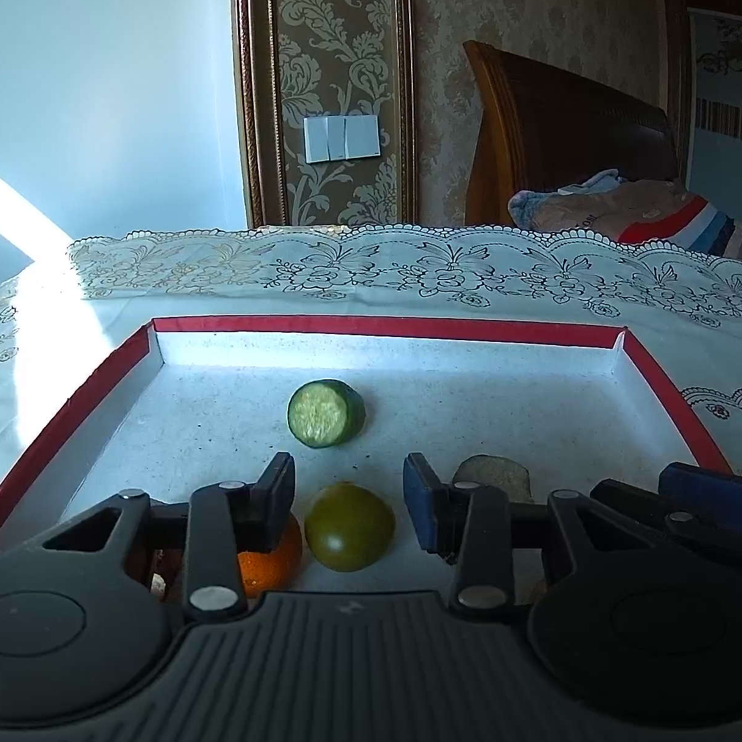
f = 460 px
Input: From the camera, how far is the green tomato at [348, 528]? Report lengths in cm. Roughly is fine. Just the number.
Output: 15
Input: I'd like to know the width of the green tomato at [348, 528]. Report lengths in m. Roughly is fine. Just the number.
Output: 0.03
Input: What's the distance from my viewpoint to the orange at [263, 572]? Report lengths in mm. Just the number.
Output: 140
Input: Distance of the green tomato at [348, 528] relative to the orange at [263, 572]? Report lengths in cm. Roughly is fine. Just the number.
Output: 3
